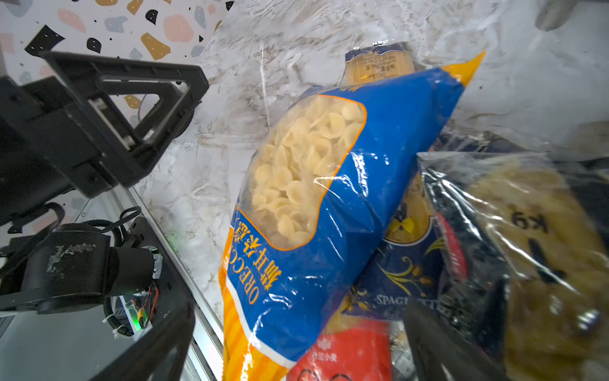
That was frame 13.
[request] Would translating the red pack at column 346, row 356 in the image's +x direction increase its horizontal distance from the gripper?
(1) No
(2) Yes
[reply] 2
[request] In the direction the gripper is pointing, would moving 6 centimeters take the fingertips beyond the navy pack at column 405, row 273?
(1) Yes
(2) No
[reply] 1
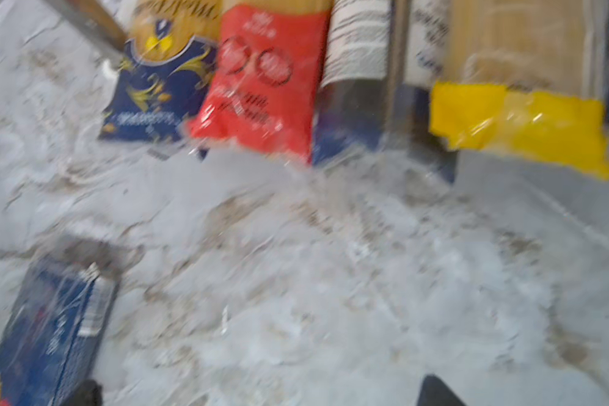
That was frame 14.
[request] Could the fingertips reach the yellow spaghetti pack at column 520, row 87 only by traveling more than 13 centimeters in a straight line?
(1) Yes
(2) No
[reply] 1
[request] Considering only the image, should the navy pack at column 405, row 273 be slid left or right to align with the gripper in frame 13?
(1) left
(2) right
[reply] 1
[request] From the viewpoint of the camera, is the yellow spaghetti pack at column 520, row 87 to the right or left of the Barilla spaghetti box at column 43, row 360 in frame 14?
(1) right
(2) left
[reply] 1
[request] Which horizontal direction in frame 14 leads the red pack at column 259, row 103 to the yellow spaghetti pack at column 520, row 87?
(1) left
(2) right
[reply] 2
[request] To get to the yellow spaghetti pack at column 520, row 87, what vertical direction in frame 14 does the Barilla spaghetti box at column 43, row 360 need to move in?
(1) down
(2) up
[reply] 2
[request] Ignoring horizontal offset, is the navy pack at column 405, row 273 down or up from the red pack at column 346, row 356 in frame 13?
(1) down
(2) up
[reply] 2
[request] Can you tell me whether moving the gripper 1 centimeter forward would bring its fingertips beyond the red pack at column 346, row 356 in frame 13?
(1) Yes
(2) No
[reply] 2
